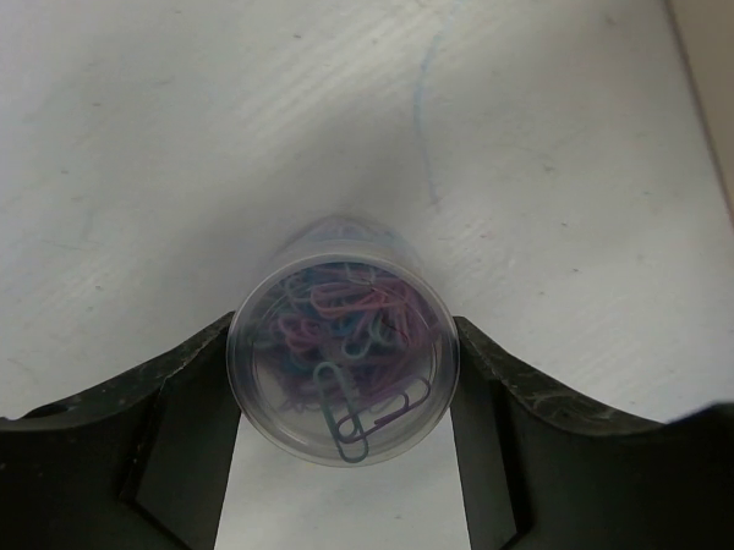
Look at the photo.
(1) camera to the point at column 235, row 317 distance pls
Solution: Roughly 12.0 cm.
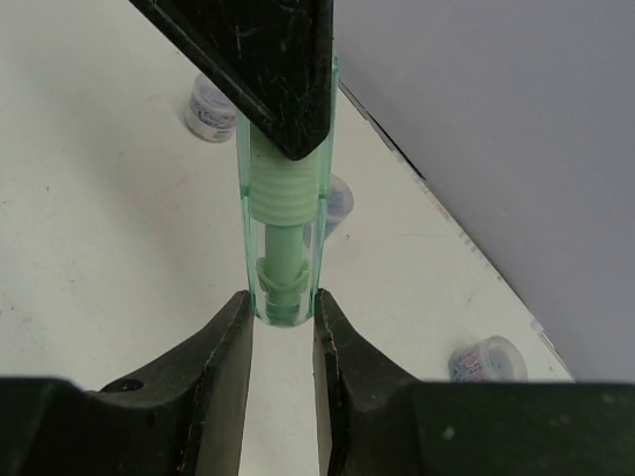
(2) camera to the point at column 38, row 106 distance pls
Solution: Roughly 44.5 cm.
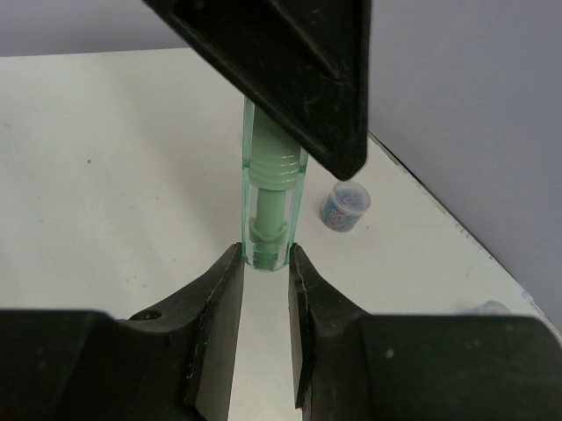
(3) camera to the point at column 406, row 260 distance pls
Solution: Roughly 51.6 cm.
